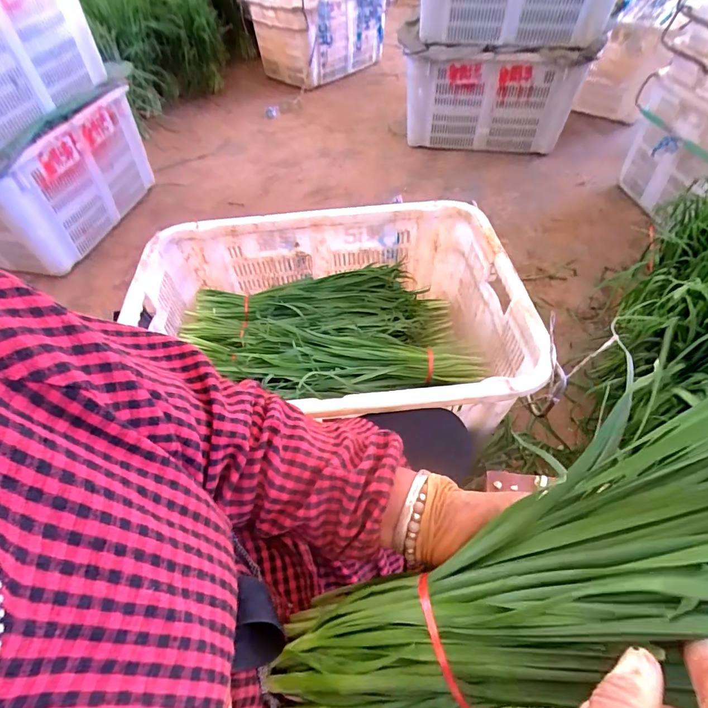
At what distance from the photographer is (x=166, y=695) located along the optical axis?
0.182 m

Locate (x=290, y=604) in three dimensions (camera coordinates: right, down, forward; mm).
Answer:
(-55, 214, 345)

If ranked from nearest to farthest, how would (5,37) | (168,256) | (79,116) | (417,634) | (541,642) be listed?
(541,642) < (417,634) < (168,256) < (5,37) < (79,116)

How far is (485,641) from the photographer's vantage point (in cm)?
23.4

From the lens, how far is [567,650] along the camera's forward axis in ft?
0.704

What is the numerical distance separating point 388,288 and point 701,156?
1095mm

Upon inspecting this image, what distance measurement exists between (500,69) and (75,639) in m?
1.798

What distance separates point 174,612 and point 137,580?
0.025 meters

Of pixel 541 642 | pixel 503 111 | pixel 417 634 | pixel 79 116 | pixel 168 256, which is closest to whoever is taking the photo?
pixel 541 642

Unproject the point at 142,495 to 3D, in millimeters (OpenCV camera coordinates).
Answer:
(-110, 74, 211)

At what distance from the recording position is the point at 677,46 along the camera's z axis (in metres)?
1.194

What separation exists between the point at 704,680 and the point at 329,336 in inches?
27.69

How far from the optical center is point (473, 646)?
0.236m

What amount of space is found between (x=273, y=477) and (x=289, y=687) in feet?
0.449

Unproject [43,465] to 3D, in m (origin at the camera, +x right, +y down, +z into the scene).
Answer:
(-0.132, 0.047, 0.172)

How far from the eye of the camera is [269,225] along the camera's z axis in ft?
2.807

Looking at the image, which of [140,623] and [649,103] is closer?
[140,623]

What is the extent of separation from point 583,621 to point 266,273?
0.879m

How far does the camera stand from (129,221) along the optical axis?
1547 millimetres

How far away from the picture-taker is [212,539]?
24.5 cm

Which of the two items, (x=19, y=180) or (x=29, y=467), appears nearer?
(x=29, y=467)

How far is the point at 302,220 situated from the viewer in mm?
854

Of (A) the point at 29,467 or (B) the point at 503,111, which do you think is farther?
(B) the point at 503,111
